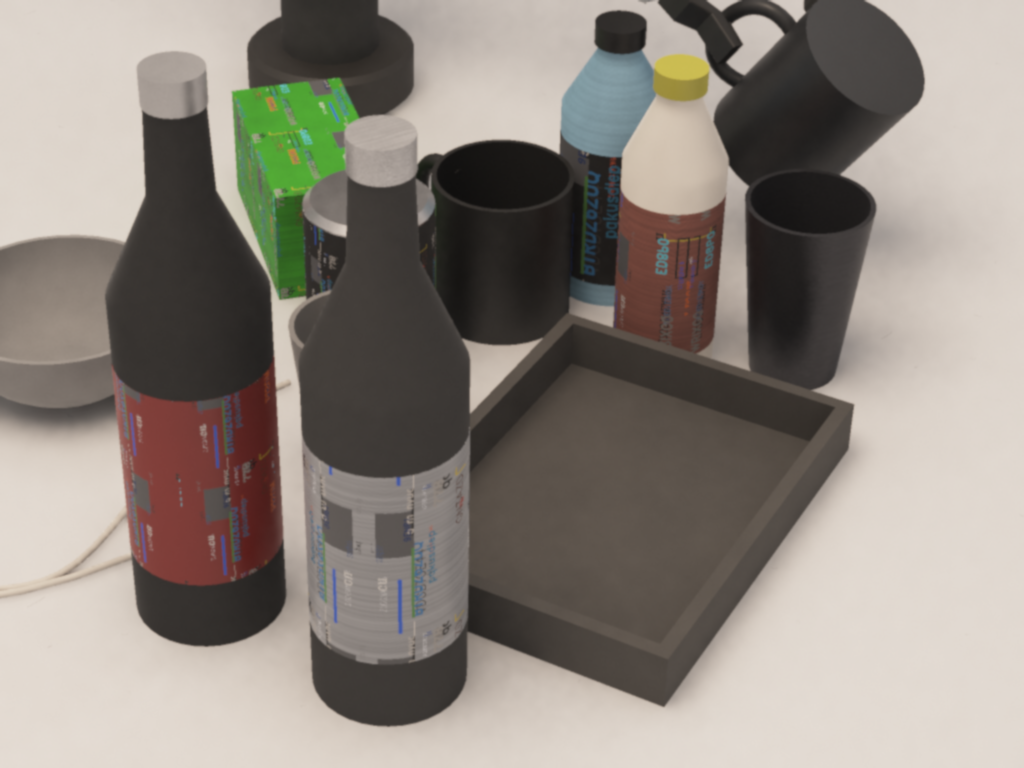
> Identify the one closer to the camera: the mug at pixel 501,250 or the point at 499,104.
mug at pixel 501,250
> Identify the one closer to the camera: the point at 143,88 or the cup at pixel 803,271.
point at 143,88
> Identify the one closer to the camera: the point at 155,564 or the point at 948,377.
point at 155,564
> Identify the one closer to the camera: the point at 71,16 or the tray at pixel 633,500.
tray at pixel 633,500
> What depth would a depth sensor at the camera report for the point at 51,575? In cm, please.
116
